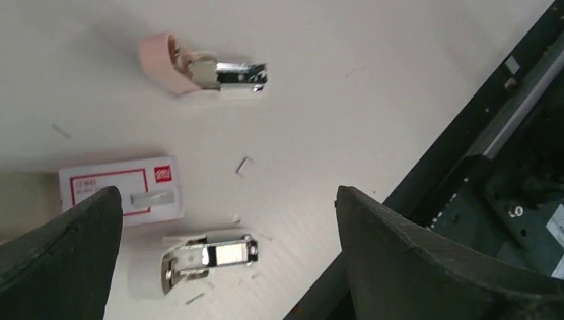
From the viewpoint of this photo, the spot at pixel column 192, row 136 is 11.0 in away.
Between the spot at pixel column 21, row 34 and the spot at pixel column 418, row 216, the one more in the foreground is the spot at pixel column 21, row 34.
Comparing the spot at pixel column 394, row 276 and the spot at pixel column 527, row 251, the more distant object is the spot at pixel column 527, row 251.
Measured in 3D, the distance from the spot at pixel column 500, row 26 to the spot at pixel column 21, row 34 is 15.7 in.
Relative to the camera, the spot at pixel column 500, row 26 sits at a depth of 16.5 in.
Relative to the camera, the spot at pixel column 83, row 203 sits at a depth of 4.7 in.
Measured in 3D, the distance from the spot at pixel column 418, row 216 to the spot at pixel column 527, row 251 is 4.0 in.
Measured point to point, the spot at pixel column 192, row 136 and the spot at pixel column 394, row 276 are 8.0 in apart.
